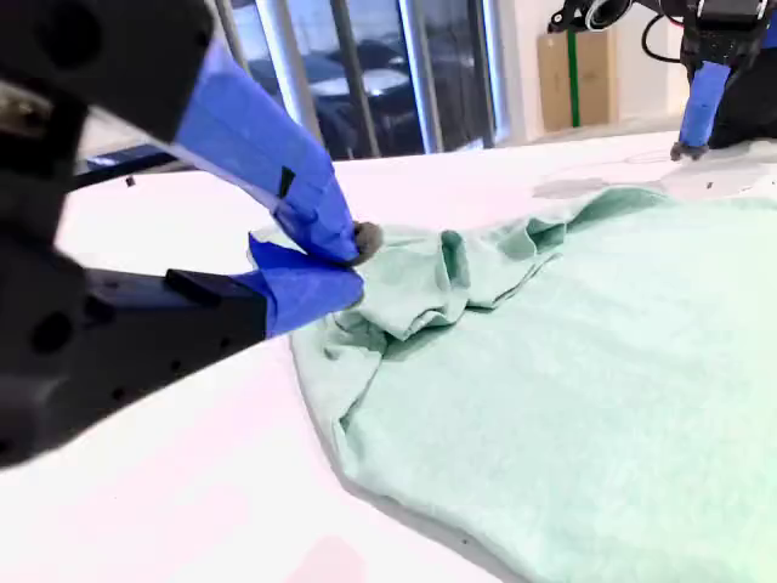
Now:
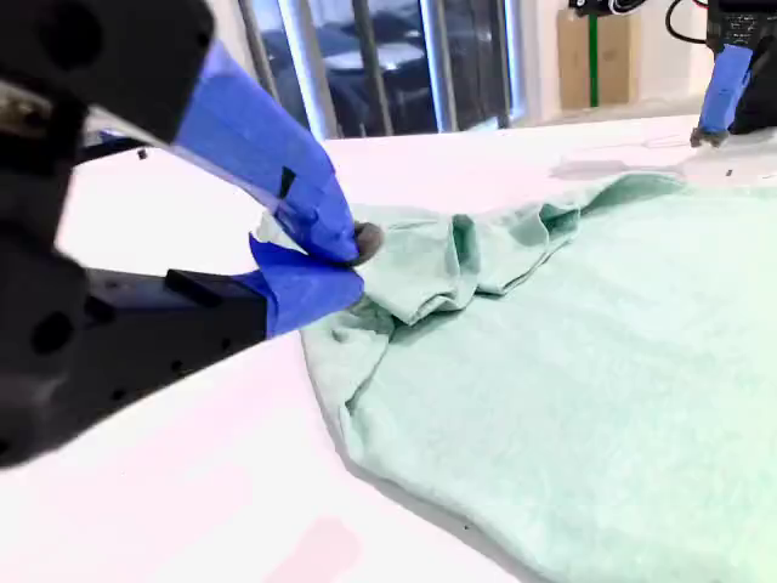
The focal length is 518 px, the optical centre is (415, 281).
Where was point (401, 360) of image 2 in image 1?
[394, 375]
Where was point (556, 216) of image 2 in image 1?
[543, 231]
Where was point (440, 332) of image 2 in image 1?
[431, 346]
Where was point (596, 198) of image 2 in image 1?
[581, 212]
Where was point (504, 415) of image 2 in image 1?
[499, 428]
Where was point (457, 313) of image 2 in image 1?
[448, 328]
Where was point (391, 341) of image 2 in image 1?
[384, 358]
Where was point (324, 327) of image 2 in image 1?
[316, 345]
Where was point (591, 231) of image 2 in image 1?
[578, 244]
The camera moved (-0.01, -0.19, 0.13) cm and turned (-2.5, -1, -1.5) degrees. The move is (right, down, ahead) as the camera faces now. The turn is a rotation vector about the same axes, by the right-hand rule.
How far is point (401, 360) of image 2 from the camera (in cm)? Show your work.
Match in image 1: (394, 375)
Lens distortion: too large to triangulate
Estimated depth: about 16.6 cm
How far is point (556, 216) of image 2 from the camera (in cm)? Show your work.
Match in image 1: (543, 231)
Lens distortion: small
Without the rotation = (543, 231) rotated by (2.5, 1, 1.5) degrees = (555, 211)
Parallax in y = 211 - 216 = -5 px, too small to triangulate
Estimated depth: about 22.7 cm
